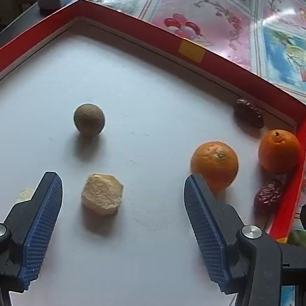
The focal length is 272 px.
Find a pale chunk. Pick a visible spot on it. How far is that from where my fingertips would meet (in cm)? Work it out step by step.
Where the fingertips would meet: at (121, 185), depth ≈ 13.1 cm
Pale chunk: at (101, 193), depth ≈ 15.7 cm
Ahead = object depth - fingertip depth = 15.7 - 13.1 = 2.6 cm
Right of the fingertips ≈ -1.2 cm
Down from the fingertips ≈ 1.2 cm
Total distance = √(ahead² + right² + down²) = √(2.6² + (-1.2)² + 1.2²) = 3.1 cm
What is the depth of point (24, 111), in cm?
21.1
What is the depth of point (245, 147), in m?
0.202
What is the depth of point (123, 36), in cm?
27.4
